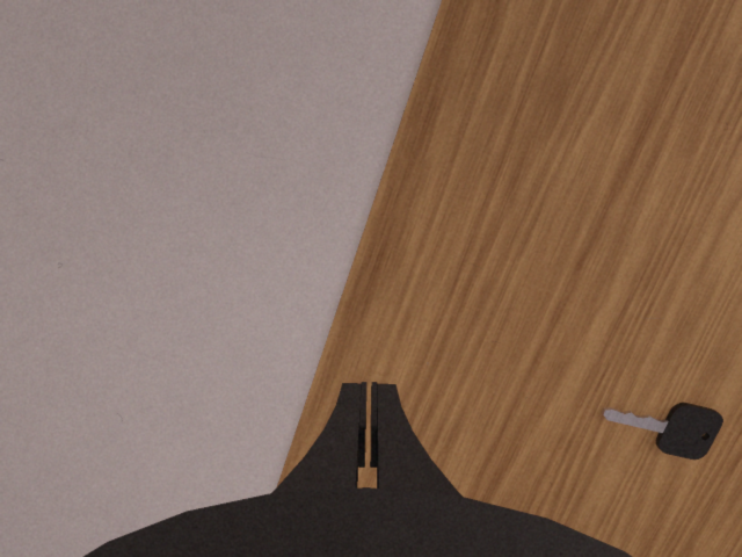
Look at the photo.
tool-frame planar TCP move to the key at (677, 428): right: 146 mm; down: 86 mm
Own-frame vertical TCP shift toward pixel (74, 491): down
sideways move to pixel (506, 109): right: 53 mm
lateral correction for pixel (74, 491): left
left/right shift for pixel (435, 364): right: 28 mm
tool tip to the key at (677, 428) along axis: 130 mm
